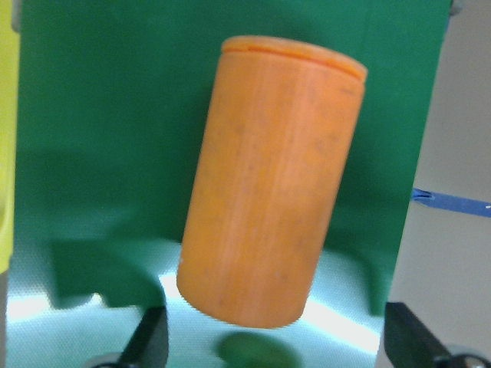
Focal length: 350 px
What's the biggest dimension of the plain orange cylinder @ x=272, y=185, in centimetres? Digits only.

8.6

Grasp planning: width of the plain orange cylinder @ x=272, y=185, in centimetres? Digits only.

4.6

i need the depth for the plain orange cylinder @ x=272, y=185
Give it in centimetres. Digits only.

10.4

